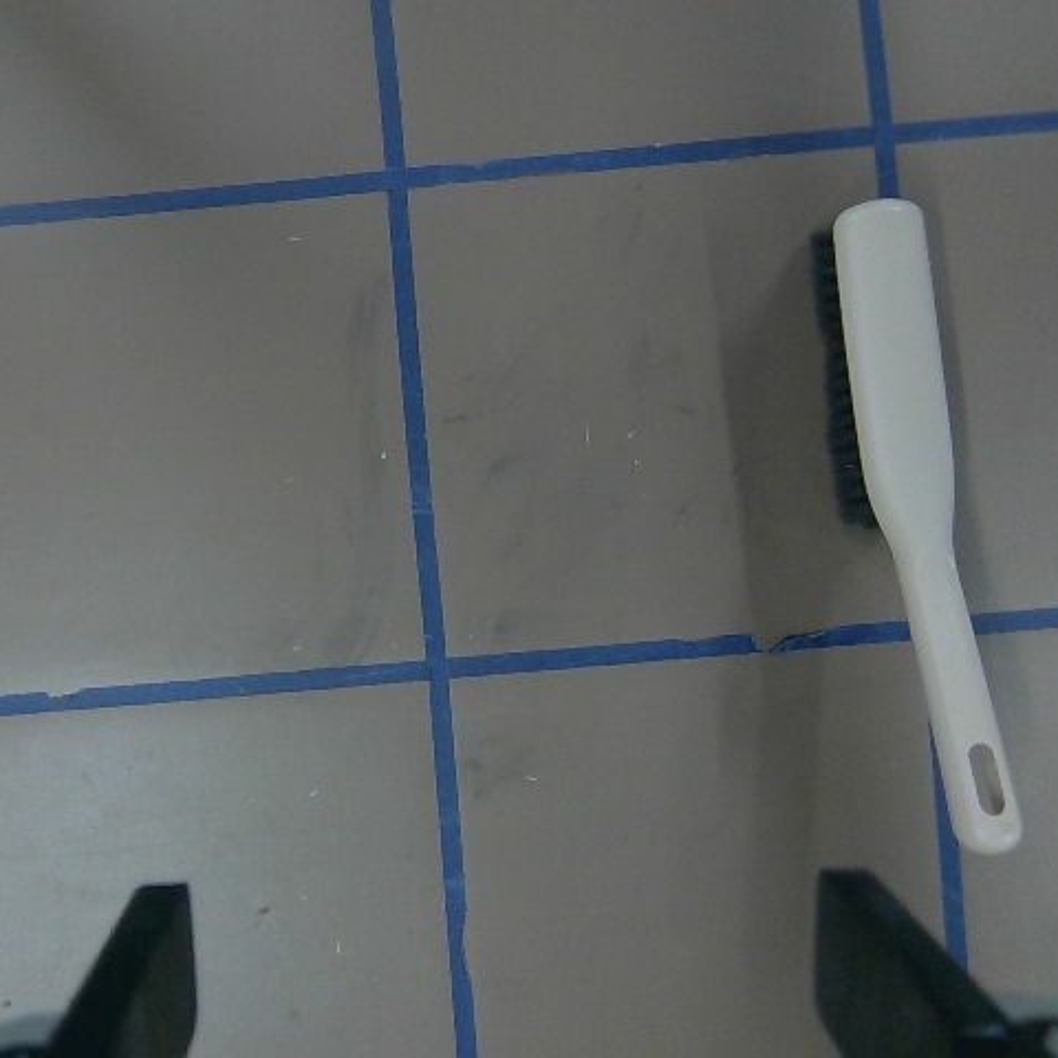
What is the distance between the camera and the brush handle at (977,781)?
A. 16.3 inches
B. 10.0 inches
A

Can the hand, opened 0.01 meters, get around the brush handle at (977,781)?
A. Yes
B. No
B

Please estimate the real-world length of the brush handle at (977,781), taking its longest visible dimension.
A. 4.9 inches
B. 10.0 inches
A

